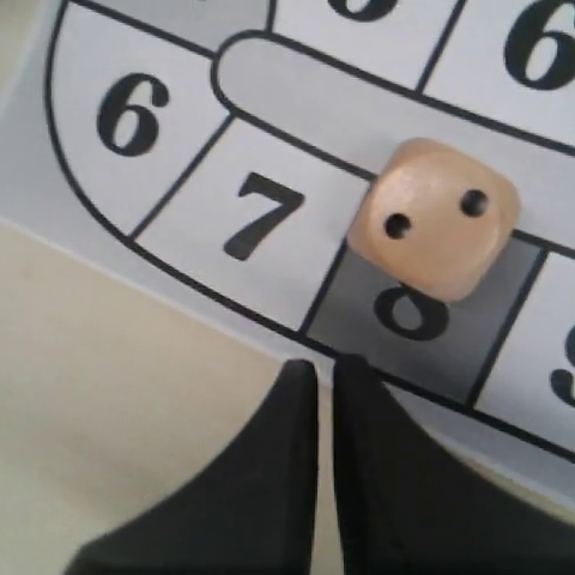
Input: is the die over 1.8 cm wide
Write 1 for yes and 0 for no.
Output: 1
Input: How far is the die from me, looking through this camera? Report lengths in cm. Answer in a sentence.
Output: The die has a depth from the camera of 12.3 cm.
